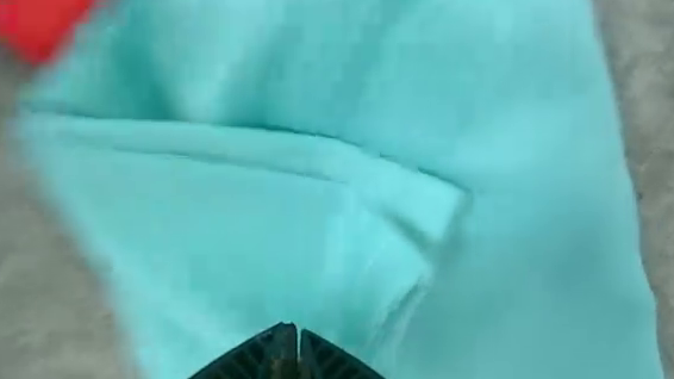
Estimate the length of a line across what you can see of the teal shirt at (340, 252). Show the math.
Physical span ~ 14.9 cm
Edges: (85, 252), (640, 252)
Span in pixels = 640 - 85 = 555 px
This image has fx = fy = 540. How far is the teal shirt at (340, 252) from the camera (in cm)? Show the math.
Distance = focal length * physical span / span in pixels = 540 * 14.9 / 555 = 14.5 cm
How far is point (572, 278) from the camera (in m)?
0.144
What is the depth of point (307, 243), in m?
0.137
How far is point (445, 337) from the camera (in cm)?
14.9
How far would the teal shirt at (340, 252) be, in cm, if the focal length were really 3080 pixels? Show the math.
Distance = focal length * physical span / span in pixels = 3080 * 14.9 / 555 = 82.7 cm
